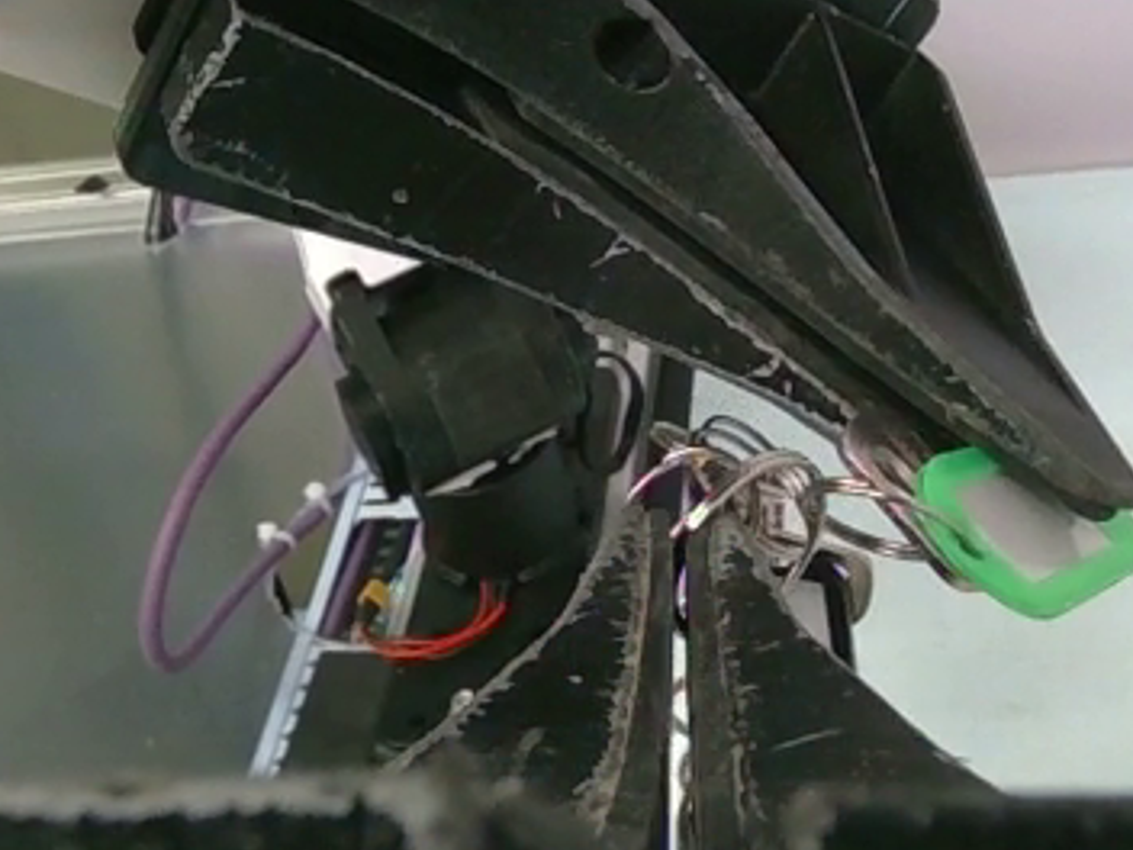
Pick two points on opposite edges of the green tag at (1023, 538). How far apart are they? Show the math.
True span ≈ 1.4 cm
Edges: (998, 600), (1041, 496)
Span in pixels = √((1041 - 998)² + (600 - 496)²) = 113 px
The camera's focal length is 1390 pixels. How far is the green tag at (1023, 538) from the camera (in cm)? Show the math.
Depth = focal length × true span / span in pixels = 1390 × 1.4 / 113 = 17.2 cm
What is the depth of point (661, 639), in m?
0.105
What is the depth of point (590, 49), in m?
0.160
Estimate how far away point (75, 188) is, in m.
0.859
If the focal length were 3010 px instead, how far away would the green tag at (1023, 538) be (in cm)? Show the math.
Depth = focal length × true span / span in pixels = 3010 × 1.4 / 113 = 37.3 cm
